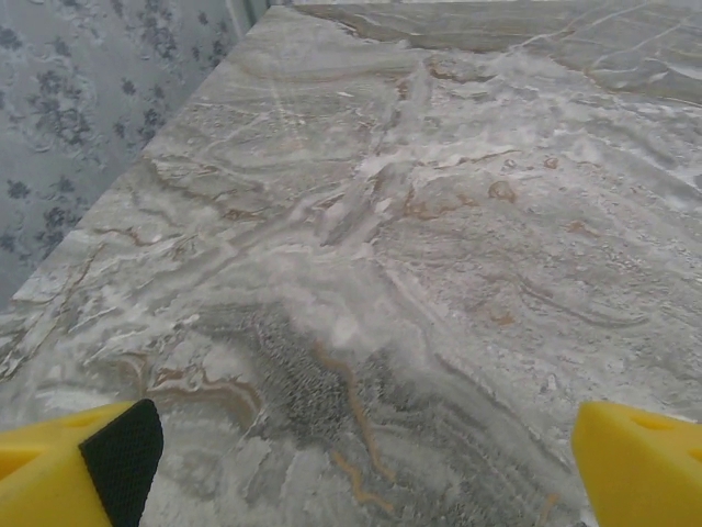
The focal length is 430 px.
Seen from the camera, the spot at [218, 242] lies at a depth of 9.0 in.
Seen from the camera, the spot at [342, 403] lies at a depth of 6.5 in.
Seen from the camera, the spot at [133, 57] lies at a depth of 12.9 in.
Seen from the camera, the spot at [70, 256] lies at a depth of 9.4 in.
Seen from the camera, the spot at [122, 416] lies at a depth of 3.2 in.
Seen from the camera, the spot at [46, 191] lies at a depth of 11.2 in.
